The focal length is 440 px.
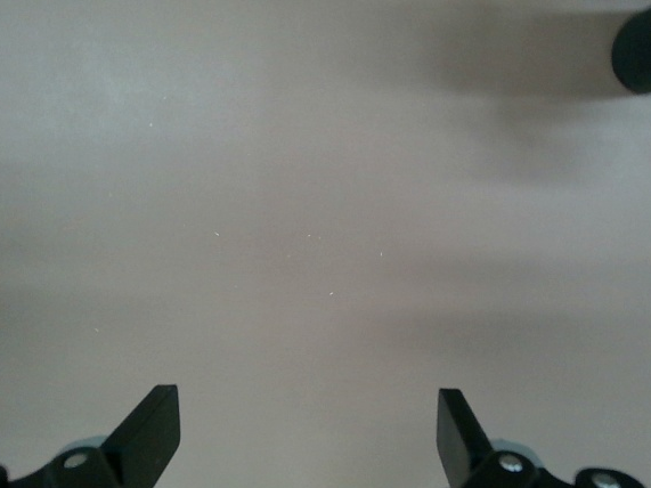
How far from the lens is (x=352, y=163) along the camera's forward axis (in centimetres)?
52.0

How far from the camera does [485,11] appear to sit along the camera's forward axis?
0.490 meters

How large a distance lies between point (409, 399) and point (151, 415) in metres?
0.501

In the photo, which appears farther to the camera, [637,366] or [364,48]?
[637,366]

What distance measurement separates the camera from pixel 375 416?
583mm

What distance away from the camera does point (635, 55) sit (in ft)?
1.509

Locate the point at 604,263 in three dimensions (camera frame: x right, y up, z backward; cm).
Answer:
(35.6, -2.5, -54.6)

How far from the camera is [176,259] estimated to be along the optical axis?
54.0 cm

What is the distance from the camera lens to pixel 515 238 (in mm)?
539

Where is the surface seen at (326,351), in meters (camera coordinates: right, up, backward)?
(0.002, -0.137, -0.565)

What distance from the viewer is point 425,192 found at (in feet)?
1.730

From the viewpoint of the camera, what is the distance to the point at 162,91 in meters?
0.504

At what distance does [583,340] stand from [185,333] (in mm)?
514

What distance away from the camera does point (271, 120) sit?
20.09 inches

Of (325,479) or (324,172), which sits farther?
(325,479)

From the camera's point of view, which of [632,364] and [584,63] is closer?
[584,63]

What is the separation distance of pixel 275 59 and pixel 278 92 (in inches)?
1.43

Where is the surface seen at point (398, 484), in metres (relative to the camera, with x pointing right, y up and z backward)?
(0.101, -0.330, -0.603)

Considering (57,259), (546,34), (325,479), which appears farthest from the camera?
(325,479)

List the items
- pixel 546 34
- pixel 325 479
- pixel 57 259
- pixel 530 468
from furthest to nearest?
pixel 325 479 → pixel 57 259 → pixel 546 34 → pixel 530 468

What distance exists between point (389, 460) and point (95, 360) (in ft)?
1.329

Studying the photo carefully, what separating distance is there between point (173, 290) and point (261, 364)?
5.66 inches

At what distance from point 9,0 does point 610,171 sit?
2.345 ft
